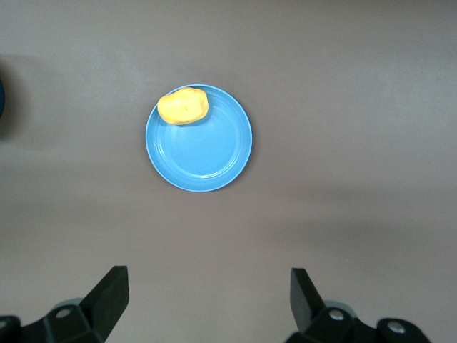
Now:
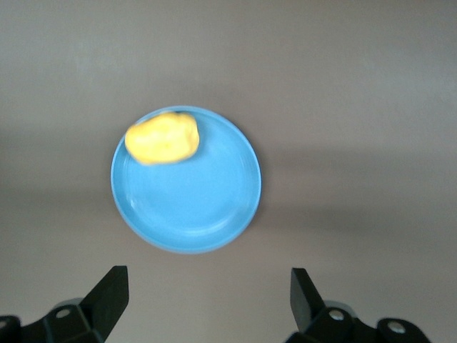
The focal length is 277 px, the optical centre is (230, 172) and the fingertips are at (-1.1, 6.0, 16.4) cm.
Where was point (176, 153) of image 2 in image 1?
[192, 115]
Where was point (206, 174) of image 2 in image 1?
[213, 133]
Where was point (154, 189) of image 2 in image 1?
[175, 144]
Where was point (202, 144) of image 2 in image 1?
[210, 111]
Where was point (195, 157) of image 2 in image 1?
[205, 122]
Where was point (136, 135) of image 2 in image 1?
[165, 101]
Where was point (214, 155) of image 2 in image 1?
[218, 120]
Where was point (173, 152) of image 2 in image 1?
[190, 114]
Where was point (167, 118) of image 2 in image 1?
[187, 90]
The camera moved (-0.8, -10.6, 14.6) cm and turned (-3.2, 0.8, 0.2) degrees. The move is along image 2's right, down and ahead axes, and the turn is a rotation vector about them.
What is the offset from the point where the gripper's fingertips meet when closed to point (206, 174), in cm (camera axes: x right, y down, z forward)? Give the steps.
Match in image 1: (213, 133)
Lens distortion: small
Corrected for the turn = (213, 133) rotated by (3.2, -0.8, -0.2) degrees = (209, 117)
Disparity in y = 117 - 174 = -57 px
Pixels from centre = 117 - 172 = -55 px
Depth = (focal length * move down - pixels from centre * move ahead) / disparity = (277 * (-10.6) - (-55) * 14.6) / (-57) = (-2936.2 - (-803)) / (-57) = -2133.2 / (-57) = 37.4 cm
Right of the camera = (x - centre x) * depth / focal length = (206 - 230) * 37.4 / 277 = -3.2 cm
Down from the camera = (y - centre y) * depth / focal length = (174 - 172) * 37.4 / 277 = 0.3 cm
Offset = (right, down, depth) - fingertips = (-3.2, 0.3, 37.4) - (-1.1, 6.0, 16.4) = (-2.1, -5.7, 21.0) cm
Between the fingers? no
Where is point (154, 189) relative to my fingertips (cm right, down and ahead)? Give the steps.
Match in image 1: (175, 144)
Lens distortion: small
Corrected for the turn = (175, 144) rotated by (3.2, -0.8, -0.2) degrees = (170, 128)
Disparity in y = 128 - 189 = -61 px
Pixels from centre = 128 - 172 = -44 px
Depth = (focal length * move down - pixels from centre * move ahead) / disparity = (277 * (-10.6) - (-44) * 14.6) / (-61) = (-2936.2 - (-642.4)) / (-61) = -2293.8 / (-61) = 37.6 cm
Right of the camera = (x - centre x) * depth / focal length = (154 - 230) * 37.6 / 277 = -10.3 cm
Down from the camera = (y - centre y) * depth / focal length = (189 - 172) * 37.6 / 277 = 2.3 cm
Offset = (right, down, depth) - fingertips = (-10.3, 2.3, 37.6) - (-1.1, 6.0, 16.4) = (-9.2, -3.7, 21.2) cm
Between the fingers? no
